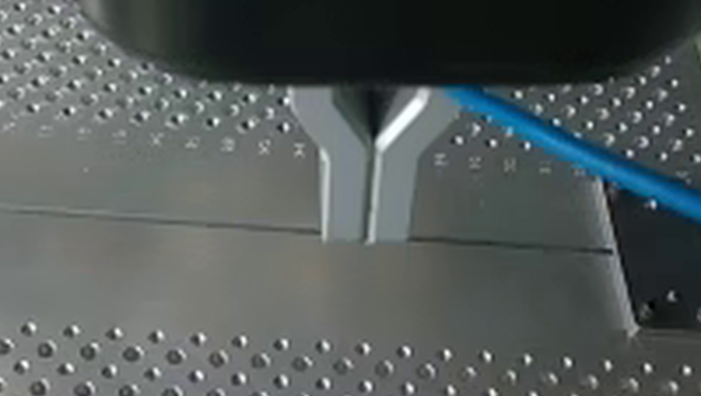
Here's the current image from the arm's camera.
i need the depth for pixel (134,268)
About 52.7 cm from the camera.
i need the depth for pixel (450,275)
About 55.4 cm from the camera.
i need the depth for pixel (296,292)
About 53.3 cm from the camera.
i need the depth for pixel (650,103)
About 65.4 cm from the camera.
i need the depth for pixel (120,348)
About 49.9 cm from the camera.
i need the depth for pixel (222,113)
About 59.8 cm from the camera.
